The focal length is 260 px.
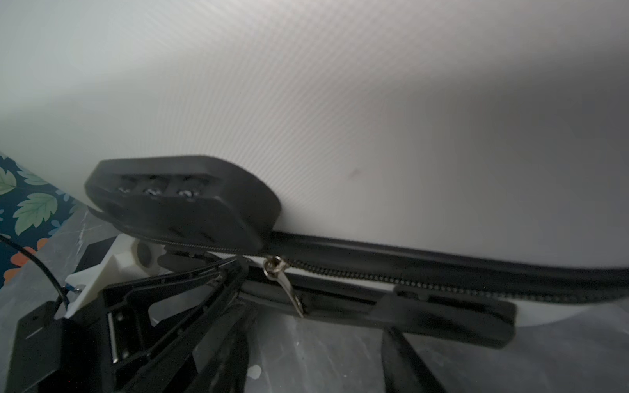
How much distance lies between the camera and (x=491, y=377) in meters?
0.15

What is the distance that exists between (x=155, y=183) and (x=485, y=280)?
0.10m

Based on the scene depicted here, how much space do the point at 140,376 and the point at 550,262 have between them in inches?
6.36

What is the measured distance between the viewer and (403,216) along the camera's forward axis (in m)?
0.07

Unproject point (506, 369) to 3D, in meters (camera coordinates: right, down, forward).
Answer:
(0.106, 0.090, 0.148)

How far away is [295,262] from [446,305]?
0.210 feet

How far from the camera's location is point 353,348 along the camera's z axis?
0.18 metres

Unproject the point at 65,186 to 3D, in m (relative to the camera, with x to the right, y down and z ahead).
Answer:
(-0.110, -0.004, 0.114)

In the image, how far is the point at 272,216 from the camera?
77 millimetres

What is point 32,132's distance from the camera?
0.293 ft

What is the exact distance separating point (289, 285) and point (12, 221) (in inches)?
24.89

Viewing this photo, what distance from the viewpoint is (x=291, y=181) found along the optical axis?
2.70 inches

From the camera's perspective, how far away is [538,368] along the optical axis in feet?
0.47

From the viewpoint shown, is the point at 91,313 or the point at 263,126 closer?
the point at 263,126

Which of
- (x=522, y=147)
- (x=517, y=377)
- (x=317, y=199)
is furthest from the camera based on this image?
(x=517, y=377)

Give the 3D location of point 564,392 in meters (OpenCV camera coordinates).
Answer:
(0.126, 0.093, 0.136)

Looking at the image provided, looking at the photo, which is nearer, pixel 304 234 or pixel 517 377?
pixel 304 234

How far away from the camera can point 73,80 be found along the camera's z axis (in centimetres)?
6.6

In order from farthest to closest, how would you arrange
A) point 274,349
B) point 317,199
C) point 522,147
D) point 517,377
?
point 274,349, point 517,377, point 317,199, point 522,147

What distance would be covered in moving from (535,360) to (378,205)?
0.505 ft

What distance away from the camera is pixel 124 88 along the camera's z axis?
0.06 meters

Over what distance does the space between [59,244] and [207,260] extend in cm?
40.7

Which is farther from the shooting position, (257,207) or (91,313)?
(91,313)
